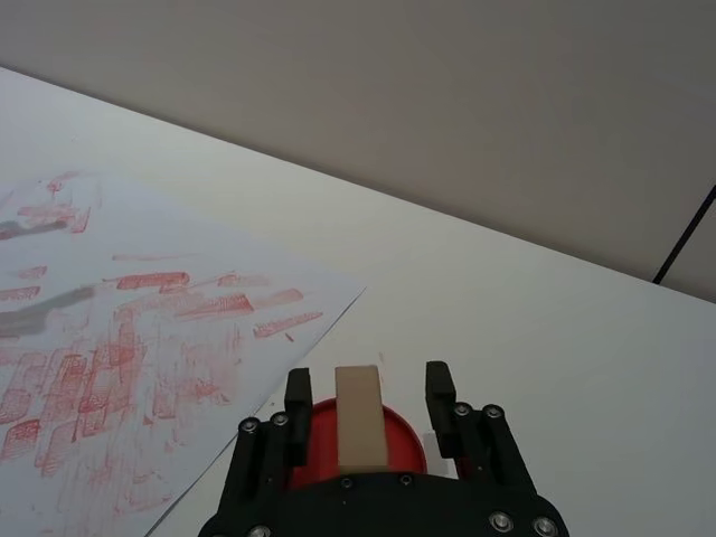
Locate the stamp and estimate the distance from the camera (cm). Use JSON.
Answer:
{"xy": [360, 430], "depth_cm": 13.9}

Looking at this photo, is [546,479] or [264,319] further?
[264,319]

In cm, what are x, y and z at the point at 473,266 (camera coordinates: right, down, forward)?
(8.1, -0.1, 31.3)

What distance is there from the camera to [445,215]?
36.5 centimetres

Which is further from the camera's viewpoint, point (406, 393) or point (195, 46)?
point (195, 46)

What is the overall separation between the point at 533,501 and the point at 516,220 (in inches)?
11.57

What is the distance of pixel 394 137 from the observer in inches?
14.75

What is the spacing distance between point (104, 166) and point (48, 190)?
0.052 metres

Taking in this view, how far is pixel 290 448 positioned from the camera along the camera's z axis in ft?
0.442

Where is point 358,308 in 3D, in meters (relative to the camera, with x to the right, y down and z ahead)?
(-0.001, 0.024, 0.271)

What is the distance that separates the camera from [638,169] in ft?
1.026

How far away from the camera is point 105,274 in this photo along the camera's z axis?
27.0cm

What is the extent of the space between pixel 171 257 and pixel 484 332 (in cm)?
20.6

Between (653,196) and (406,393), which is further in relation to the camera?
(653,196)

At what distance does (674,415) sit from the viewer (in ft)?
0.766

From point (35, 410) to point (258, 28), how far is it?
335mm

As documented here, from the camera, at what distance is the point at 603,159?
12.55 inches

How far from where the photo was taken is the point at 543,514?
0.325ft
